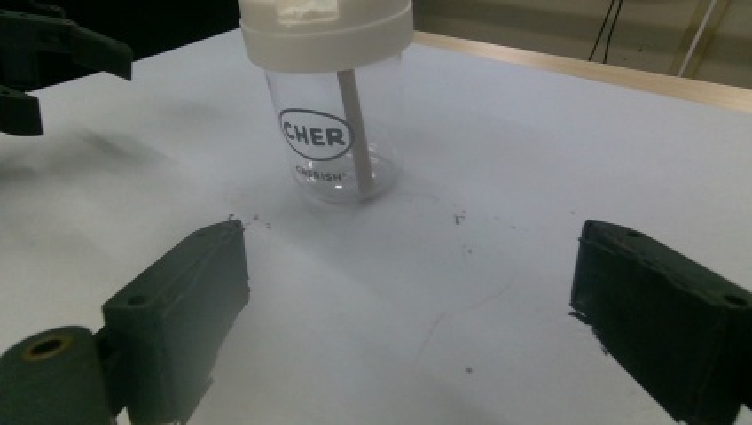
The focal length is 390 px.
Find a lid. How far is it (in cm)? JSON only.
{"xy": [309, 36], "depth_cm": 15.7}
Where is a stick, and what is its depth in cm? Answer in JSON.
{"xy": [346, 75], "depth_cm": 17.3}
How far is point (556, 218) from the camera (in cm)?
20.9
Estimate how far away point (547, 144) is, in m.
0.264
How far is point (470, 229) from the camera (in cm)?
20.8
